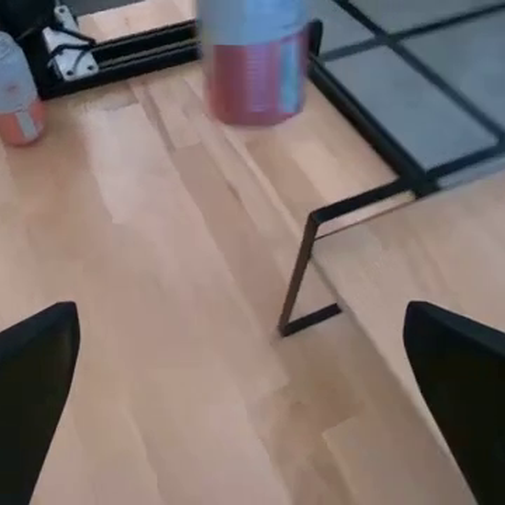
### Which way and how far, horizontally and vertically, to line the fingers up with the can seen at (253, 32)? Answer in centimetres. Tell me briefly.
About 1.7 cm to the right and 8.2 cm up.

### how far till the fingertips are even with the can seen at (253, 32)
Answer in centimetres. Tell me briefly.
Roughly 18.3 cm.

